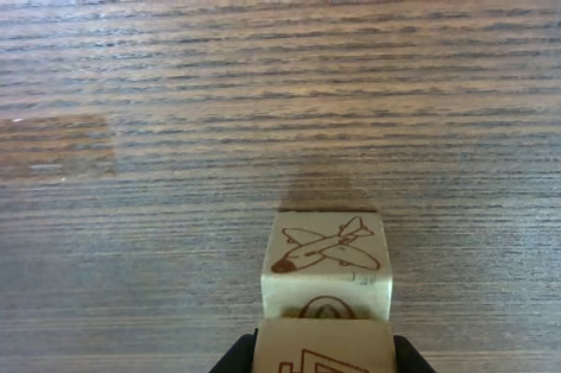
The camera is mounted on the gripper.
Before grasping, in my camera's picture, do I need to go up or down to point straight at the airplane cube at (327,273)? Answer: up
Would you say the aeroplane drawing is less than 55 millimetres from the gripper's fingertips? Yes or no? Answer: yes
